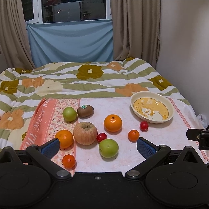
Which has the larger distance to the camera, the green apple seen at (108, 148) or the surface at (108, 47)?
surface at (108, 47)

Please tell me the depth of the reddish apple seen at (85, 133) as seen from the camera. Measure in centimeters. Digits only.
31.8

I want to know how far the surface at (144, 46) is from the camera. Measure in centimeters. Digits only.
139.6

how far away is the surface at (55, 72) from the camera in this shot
Measure in centimeters. Digits only.
118.5

Is the kiwi seen at (85, 110) nearer than 18 centimeters to the camera or not? Answer yes or no.
no

